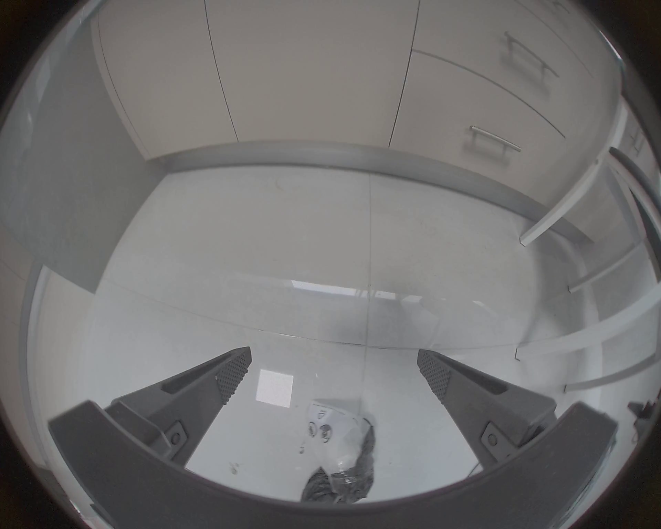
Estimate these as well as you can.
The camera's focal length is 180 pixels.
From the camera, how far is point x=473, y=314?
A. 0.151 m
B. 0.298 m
B
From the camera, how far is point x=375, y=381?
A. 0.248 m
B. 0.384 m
A
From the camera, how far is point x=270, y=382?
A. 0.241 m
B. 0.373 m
A
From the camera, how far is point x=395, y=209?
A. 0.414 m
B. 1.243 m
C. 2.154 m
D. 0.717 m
A
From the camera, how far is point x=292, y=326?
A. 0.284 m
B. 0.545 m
A
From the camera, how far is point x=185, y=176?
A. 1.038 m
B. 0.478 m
B
